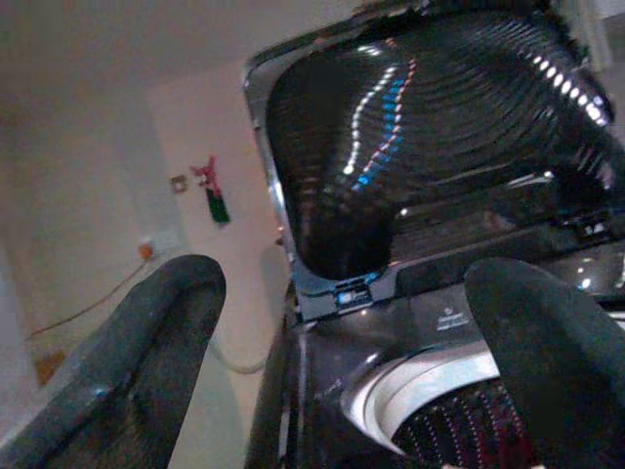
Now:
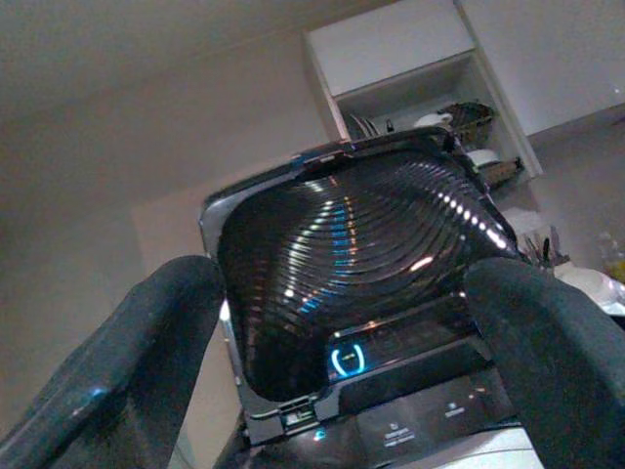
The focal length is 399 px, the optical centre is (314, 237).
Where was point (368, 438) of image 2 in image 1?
[421, 321]
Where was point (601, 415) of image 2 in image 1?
on the gripper
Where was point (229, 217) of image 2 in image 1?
[278, 80]
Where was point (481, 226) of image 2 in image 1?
[576, 100]
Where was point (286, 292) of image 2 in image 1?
[346, 166]
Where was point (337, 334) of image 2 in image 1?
[403, 212]
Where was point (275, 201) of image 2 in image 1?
[333, 64]
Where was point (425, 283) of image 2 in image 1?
[500, 164]
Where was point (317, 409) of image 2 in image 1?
[373, 290]
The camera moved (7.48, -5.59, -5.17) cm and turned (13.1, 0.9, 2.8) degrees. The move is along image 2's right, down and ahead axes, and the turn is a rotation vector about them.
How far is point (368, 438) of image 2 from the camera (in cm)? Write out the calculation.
Match in image 1: (421, 321)
Lens distortion: small
With the camera's turn undone = (421, 321) rotated by (-13.1, -0.9, -2.8) degrees = (429, 416)
Shift in x = 429 − 368 = 61 px
Pixels from centre = 429 − 314 = 115 px
Depth = (focal length × move right − pixels from centre × move ahead) ÷ shift = (399 × 7.48 − 115 × (-5.17)) ÷ 61 = (2984.52 − (-594.55)) ÷ 61 = 3579.07 ÷ 61 = 58.7 cm
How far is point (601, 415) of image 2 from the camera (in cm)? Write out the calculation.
Match in image 1: it moves with the camera, so can't triangulate
Depth ≈ 5.9 cm
